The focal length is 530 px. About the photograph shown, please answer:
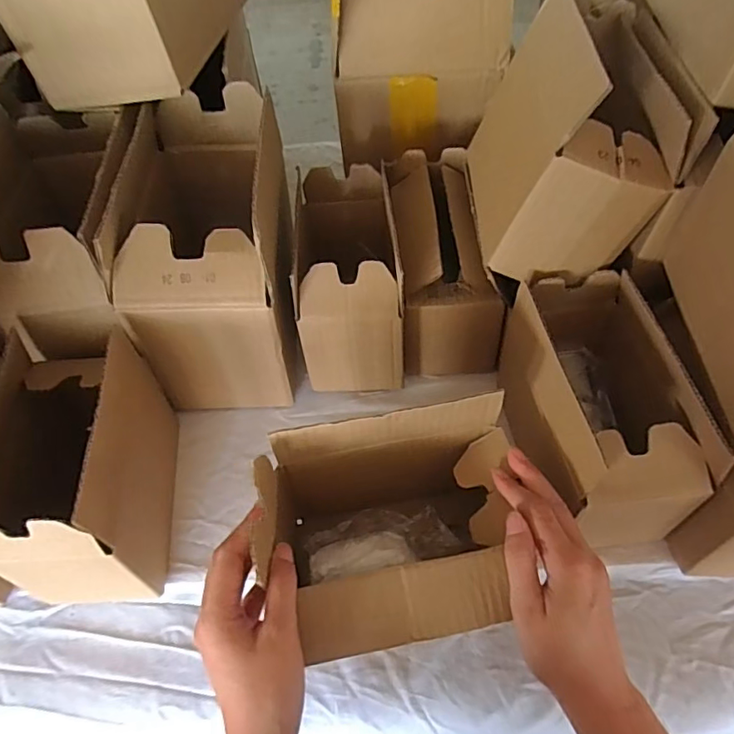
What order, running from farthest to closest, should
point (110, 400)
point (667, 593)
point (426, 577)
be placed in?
point (667, 593) → point (110, 400) → point (426, 577)

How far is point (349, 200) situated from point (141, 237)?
0.773ft

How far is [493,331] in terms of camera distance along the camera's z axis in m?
0.52

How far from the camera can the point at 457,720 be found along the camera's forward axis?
1.342 ft

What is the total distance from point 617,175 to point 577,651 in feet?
1.02

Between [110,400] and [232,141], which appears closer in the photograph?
[110,400]

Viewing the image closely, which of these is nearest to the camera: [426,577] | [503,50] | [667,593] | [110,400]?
[426,577]

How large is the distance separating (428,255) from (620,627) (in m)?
0.35

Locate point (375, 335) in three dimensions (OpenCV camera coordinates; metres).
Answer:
(0.008, -0.029, 0.491)

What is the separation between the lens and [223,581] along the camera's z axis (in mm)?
329

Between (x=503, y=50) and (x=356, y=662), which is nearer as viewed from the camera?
(x=356, y=662)

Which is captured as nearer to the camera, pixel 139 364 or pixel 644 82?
pixel 644 82

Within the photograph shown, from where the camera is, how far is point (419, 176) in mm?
565

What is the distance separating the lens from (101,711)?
0.42 metres

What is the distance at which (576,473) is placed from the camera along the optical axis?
0.37 metres

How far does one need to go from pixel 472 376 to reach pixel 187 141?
390 mm

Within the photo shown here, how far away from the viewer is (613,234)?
0.40 m

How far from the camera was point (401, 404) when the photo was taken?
56.4 cm

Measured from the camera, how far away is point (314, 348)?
0.51 meters

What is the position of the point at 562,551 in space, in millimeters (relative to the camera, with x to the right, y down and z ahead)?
(124, 117, 339)

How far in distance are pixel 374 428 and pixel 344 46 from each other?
1.344ft

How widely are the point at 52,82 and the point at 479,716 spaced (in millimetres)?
649

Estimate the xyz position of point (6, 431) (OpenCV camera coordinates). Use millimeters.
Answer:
(-273, 49, 405)
